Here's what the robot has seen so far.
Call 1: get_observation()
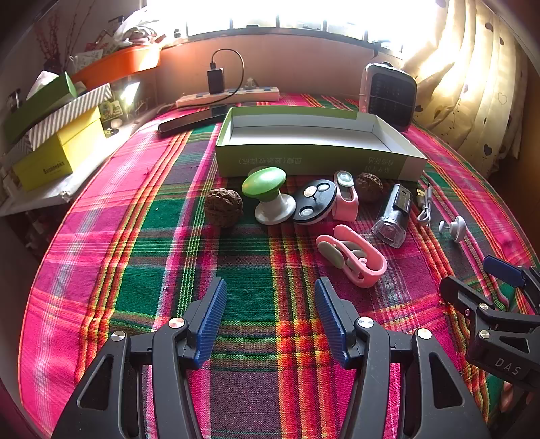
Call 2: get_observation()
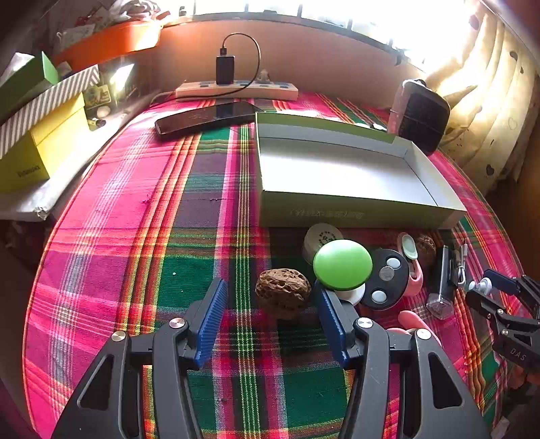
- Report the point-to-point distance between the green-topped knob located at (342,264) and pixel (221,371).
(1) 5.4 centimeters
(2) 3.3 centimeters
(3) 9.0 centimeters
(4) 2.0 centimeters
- 3
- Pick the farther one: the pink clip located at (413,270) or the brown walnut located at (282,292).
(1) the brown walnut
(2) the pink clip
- 2
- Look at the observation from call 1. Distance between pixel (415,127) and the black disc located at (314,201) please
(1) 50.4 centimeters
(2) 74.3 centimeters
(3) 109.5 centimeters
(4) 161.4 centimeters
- 1
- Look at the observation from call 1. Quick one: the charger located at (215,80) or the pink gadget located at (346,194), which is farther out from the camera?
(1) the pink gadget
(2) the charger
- 2
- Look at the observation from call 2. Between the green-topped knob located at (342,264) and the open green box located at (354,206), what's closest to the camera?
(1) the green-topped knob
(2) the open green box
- 1
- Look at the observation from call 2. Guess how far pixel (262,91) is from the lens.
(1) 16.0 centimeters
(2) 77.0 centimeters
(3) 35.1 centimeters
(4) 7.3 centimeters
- 3
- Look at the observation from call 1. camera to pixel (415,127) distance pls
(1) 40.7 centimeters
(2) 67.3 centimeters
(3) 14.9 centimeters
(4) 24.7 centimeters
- 1
